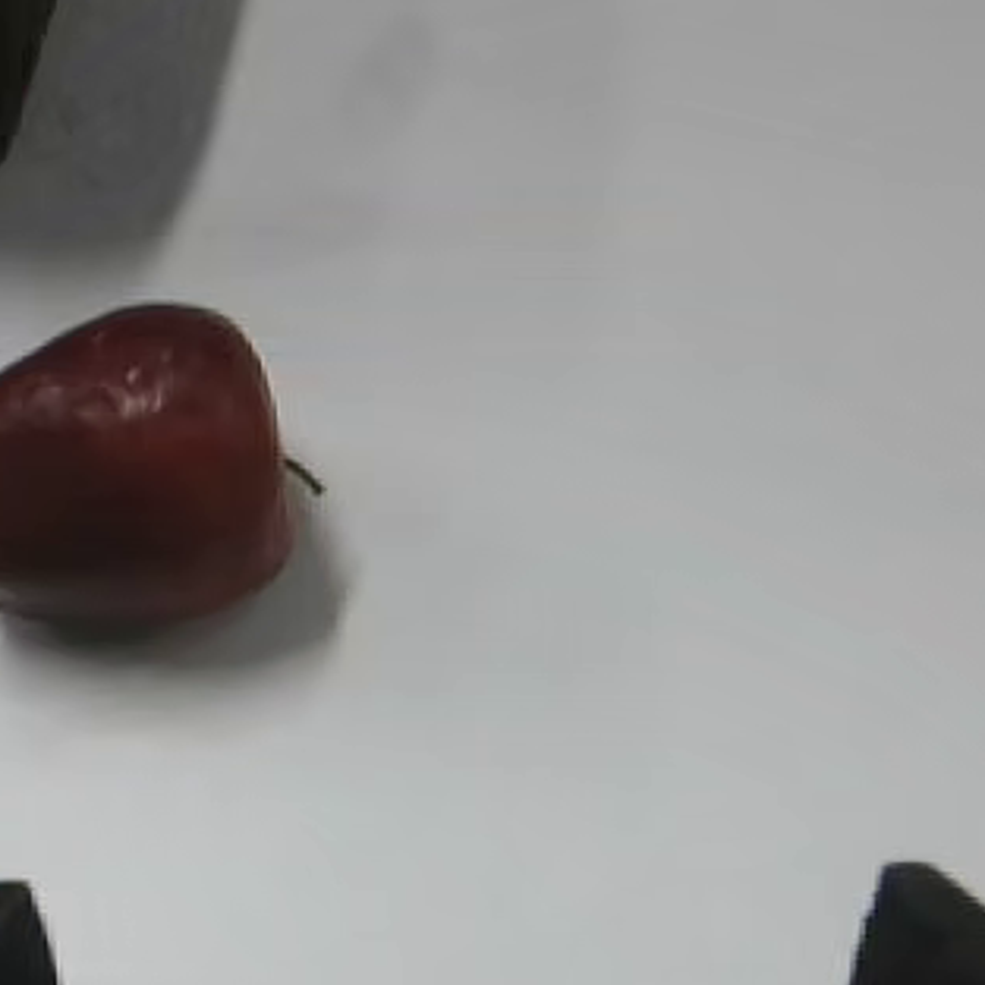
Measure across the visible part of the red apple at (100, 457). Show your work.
True span: about 6.5 cm
Endpoints: (70, 332), (141, 629)
Span in the image = sqrt((141 - 70)^2 + (629 - 332)^2) = 305 px
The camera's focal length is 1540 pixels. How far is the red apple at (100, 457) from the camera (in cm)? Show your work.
Depth = focal length * true span / span in the image = 1540 * 6.5 / 305 = 32.8 cm
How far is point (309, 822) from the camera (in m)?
0.346
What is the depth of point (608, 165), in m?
0.444
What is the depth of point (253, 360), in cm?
33.7
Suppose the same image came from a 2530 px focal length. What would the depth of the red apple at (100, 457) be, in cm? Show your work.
Depth = focal length * true span / span in the image = 2530 * 6.5 / 305 = 53.9 cm
